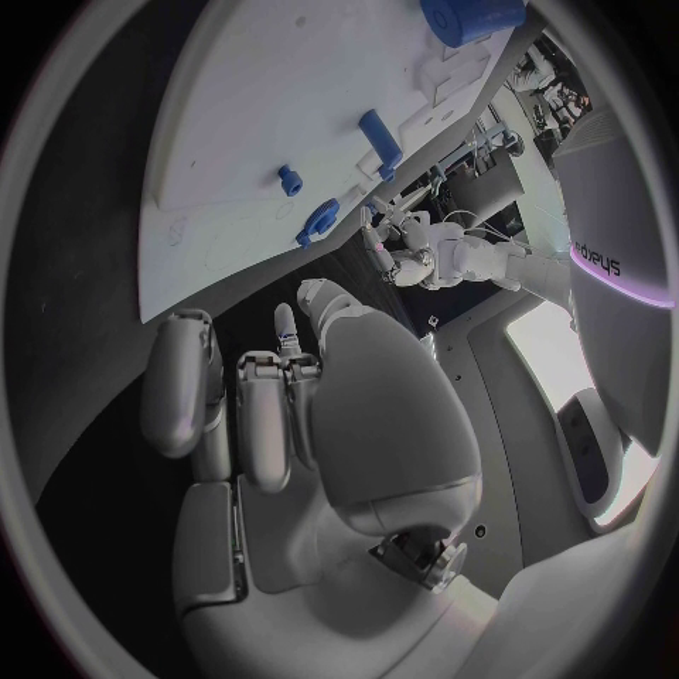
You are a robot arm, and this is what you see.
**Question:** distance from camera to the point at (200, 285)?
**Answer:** 16.0 centimetres or so.

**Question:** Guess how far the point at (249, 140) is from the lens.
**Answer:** About 6.6 centimetres from the camera.

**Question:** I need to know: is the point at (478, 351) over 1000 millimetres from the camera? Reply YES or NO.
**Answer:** YES.

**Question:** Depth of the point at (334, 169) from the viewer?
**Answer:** About 17.0 centimetres.

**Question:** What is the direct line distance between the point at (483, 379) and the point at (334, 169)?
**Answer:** The distance is about 305.4 centimetres.

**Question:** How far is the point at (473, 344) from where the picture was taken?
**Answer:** That's 267.1 centimetres.

